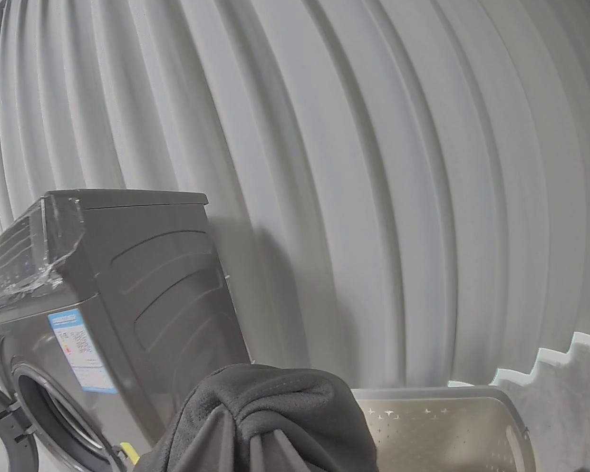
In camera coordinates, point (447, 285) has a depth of 0.68 m.
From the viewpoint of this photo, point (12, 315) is 0.20 m away.
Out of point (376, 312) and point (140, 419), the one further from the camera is point (376, 312).
